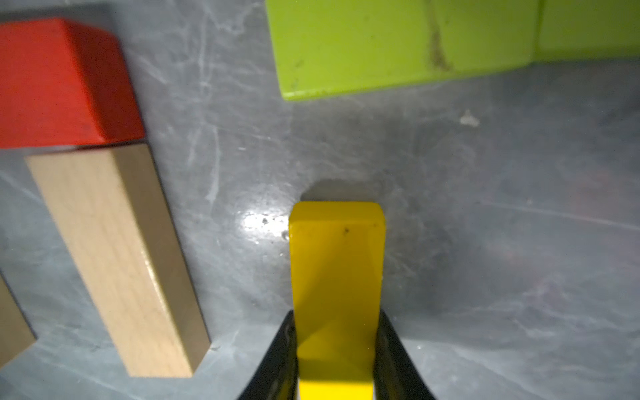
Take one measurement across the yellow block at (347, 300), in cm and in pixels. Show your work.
True span ≈ 2.8 cm
Endpoints: (293, 300), (379, 300)
Span in the image = 379 - 293 = 86 px
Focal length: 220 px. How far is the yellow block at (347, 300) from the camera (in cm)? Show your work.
Distance = focal length × true span / span in the image = 220 × 2.8 / 86 = 7.2 cm
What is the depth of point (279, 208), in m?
0.083
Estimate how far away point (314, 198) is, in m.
0.080
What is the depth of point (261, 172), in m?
0.079
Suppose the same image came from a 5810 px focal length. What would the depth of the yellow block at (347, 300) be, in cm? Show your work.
Distance = focal length × true span / span in the image = 5810 × 2.8 / 86 = 189.2 cm
